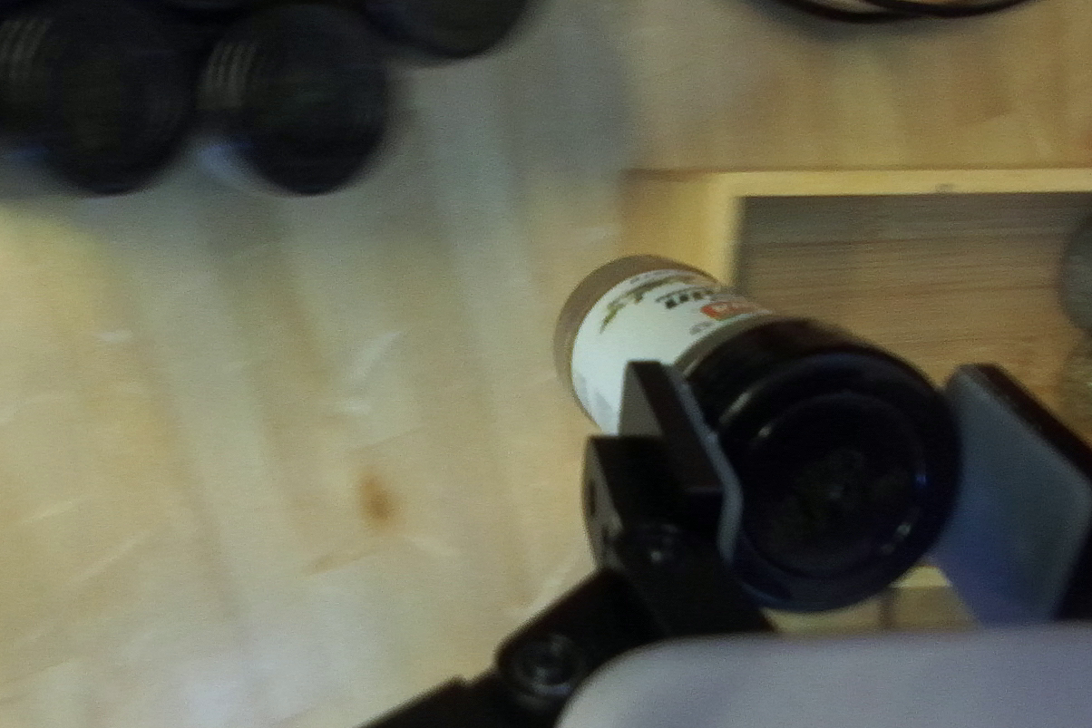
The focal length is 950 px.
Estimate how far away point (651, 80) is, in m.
0.356
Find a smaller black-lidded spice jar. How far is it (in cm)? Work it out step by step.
Location: (299, 79)
Opposite edges: (200, 100), (391, 100)
Size in the image = 391 - 200 = 191 px
True size: about 4.4 cm
Depth = focal length * true size / size in the image = 950 * 4.4 / 191 = 21.9 cm
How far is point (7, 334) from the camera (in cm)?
31.5
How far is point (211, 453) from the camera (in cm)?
34.3
